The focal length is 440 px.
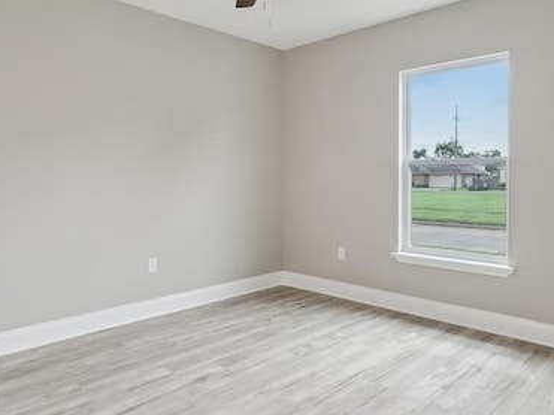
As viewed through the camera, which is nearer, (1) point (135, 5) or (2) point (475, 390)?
(2) point (475, 390)

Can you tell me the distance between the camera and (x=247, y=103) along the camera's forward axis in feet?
15.2

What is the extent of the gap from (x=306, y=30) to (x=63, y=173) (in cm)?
256

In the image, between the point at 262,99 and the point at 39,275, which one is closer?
the point at 39,275

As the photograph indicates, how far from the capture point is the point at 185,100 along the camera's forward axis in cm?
411

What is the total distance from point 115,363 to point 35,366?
0.50 meters

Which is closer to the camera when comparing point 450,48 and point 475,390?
point 475,390

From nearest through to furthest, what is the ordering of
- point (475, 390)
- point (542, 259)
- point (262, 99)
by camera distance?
point (475, 390) → point (542, 259) → point (262, 99)

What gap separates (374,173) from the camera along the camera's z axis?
164 inches

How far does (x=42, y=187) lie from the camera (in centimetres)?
333

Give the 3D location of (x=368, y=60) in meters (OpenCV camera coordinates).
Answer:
(0.90, -1.44, 4.15)

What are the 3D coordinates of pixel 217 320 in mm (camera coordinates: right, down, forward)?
(-494, 951, 3803)

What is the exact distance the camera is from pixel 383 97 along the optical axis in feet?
13.3

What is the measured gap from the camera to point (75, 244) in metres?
3.51

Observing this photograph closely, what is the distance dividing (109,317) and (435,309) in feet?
8.92

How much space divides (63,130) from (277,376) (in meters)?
2.38

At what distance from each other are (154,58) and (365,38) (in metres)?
1.99

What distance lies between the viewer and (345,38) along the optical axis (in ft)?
14.2

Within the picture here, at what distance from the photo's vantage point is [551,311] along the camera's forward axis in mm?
3066

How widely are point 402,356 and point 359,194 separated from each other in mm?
1746

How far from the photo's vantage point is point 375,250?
4.19 m

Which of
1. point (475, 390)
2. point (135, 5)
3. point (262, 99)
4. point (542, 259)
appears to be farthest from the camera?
point (262, 99)

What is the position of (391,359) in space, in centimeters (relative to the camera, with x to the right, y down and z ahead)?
(78, 101, 294)
